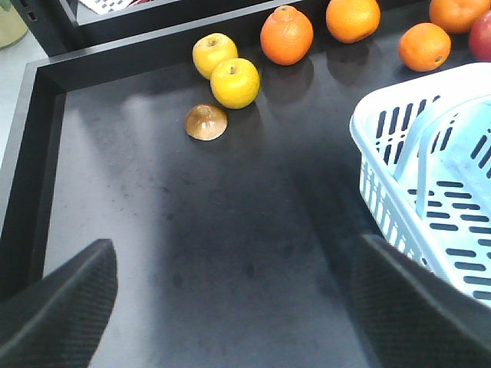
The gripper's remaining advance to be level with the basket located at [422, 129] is 18.5 cm.
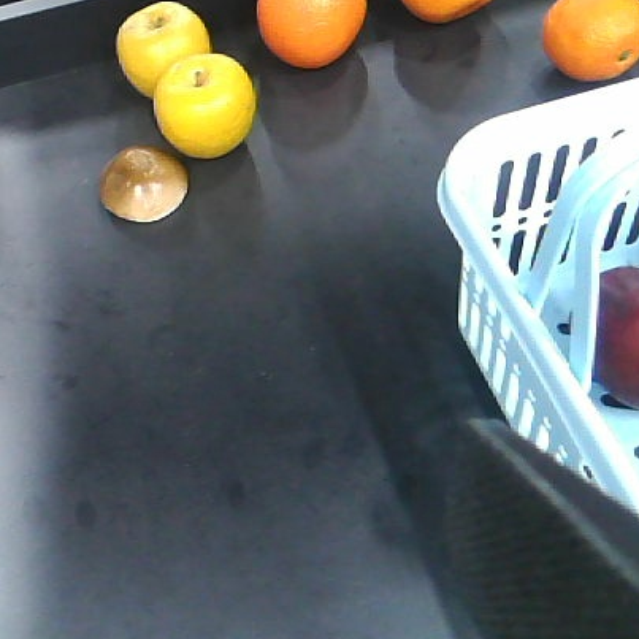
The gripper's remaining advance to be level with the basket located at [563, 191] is 20.0 cm.
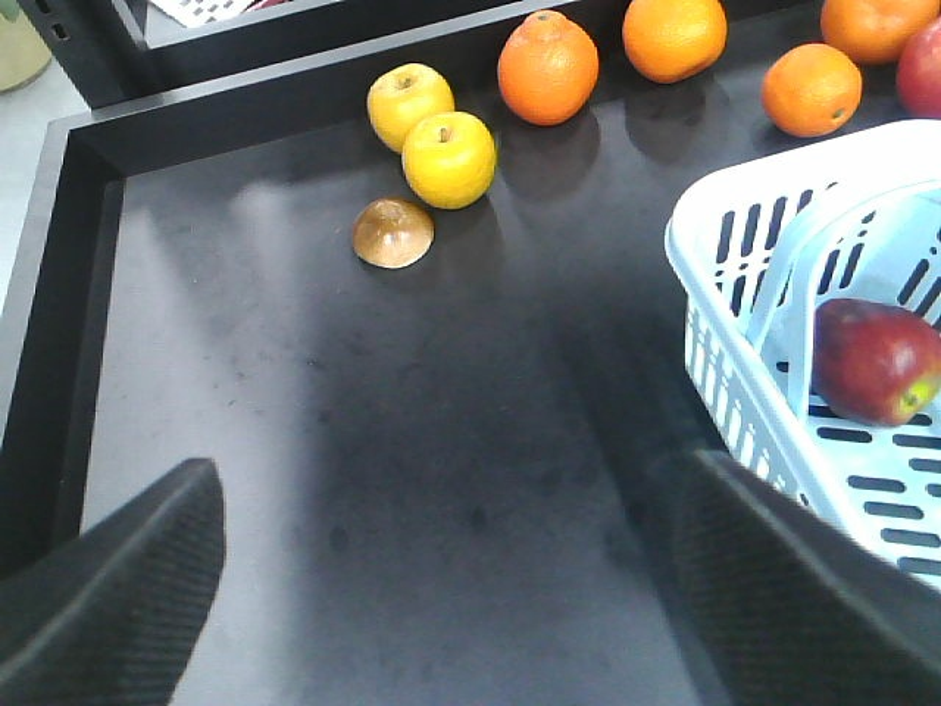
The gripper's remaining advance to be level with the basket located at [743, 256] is 34.6 cm.
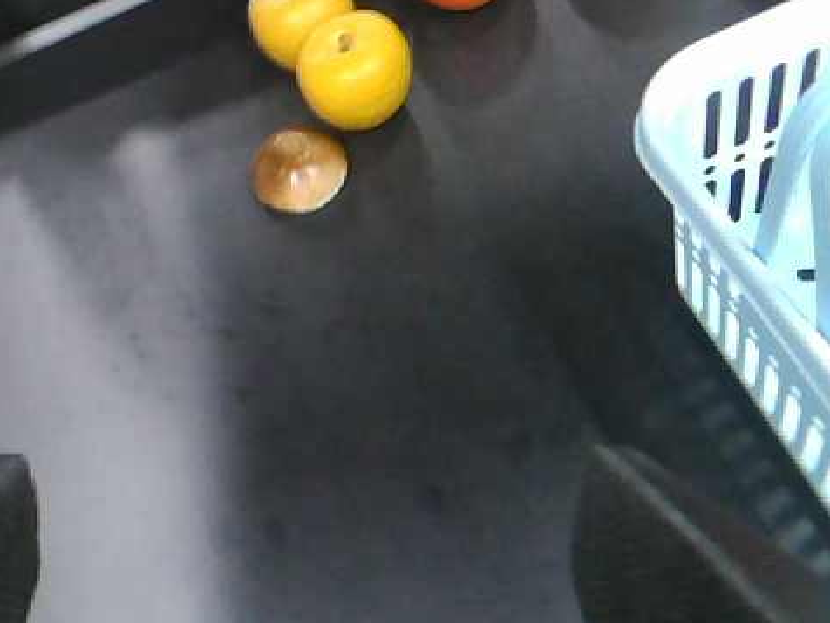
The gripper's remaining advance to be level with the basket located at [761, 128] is 33.1 cm.
